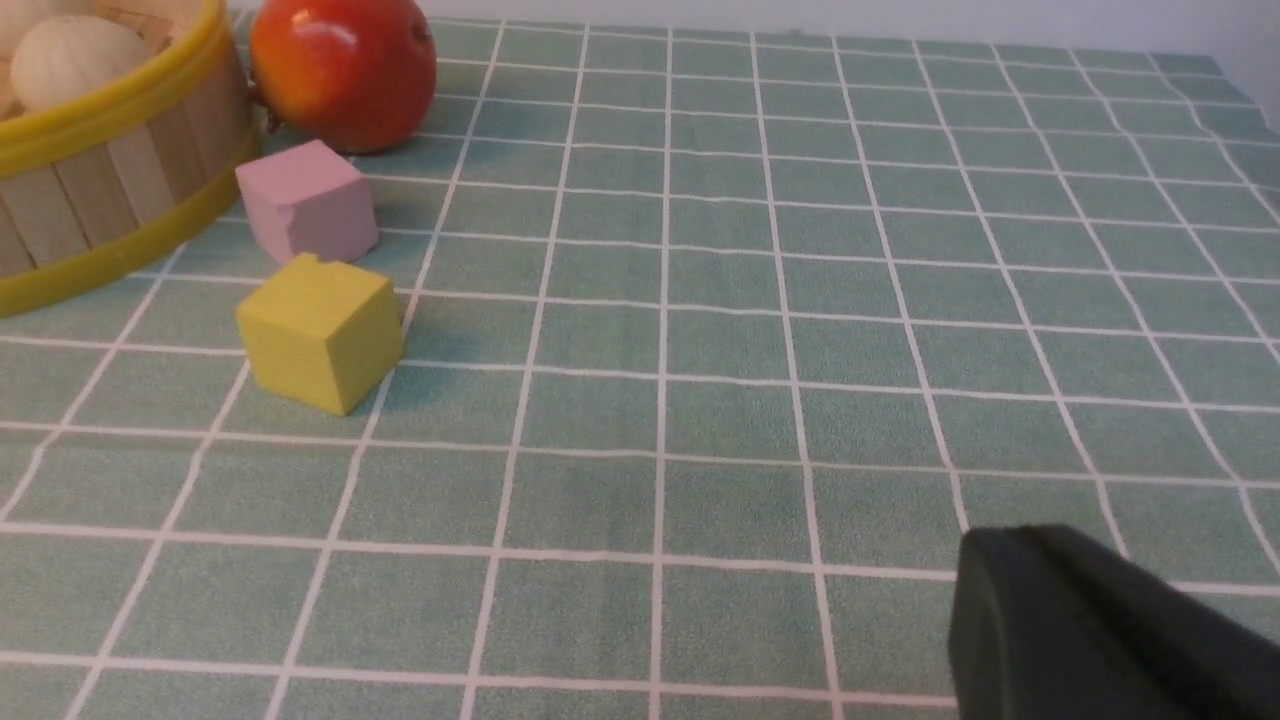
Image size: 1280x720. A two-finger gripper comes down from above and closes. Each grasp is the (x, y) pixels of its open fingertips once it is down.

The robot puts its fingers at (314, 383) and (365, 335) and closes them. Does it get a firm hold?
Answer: No

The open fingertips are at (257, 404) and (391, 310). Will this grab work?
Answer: Yes

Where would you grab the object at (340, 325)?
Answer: [[271, 429], [399, 298]]

